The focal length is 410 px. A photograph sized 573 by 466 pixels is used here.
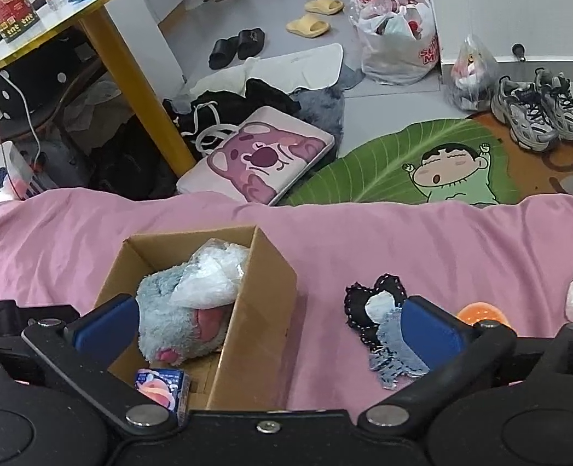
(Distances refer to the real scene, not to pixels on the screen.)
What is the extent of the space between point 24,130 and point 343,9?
1468 millimetres

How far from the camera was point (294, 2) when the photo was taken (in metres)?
1.983

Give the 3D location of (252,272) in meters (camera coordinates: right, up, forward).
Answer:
(-0.025, -0.029, 0.299)

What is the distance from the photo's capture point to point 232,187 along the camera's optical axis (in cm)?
104.1

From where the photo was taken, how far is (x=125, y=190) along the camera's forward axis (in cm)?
118.0

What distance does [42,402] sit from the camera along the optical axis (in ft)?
0.179

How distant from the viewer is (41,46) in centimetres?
104.4

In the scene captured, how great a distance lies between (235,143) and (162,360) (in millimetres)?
872

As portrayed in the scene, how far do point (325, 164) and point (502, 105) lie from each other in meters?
0.532

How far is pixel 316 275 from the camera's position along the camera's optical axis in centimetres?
38.9

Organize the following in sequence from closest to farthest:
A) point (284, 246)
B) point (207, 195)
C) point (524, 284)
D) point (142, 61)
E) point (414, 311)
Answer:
point (414, 311)
point (524, 284)
point (284, 246)
point (207, 195)
point (142, 61)

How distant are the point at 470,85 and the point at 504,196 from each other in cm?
33.5

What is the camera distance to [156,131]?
104.3cm

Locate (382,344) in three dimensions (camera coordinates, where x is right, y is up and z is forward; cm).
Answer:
(7.7, -9.0, 31.4)

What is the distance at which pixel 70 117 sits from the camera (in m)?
1.369

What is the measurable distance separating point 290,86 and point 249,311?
1273mm

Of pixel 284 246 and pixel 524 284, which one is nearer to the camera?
pixel 524 284

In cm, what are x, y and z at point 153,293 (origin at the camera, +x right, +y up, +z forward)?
(-11.9, -5.5, 35.2)

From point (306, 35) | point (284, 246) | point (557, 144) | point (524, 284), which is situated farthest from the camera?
point (306, 35)

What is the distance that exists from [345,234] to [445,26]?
1.001 metres

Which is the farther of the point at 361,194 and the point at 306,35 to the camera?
the point at 306,35

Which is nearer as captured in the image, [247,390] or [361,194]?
[247,390]

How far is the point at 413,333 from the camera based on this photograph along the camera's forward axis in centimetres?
11.7
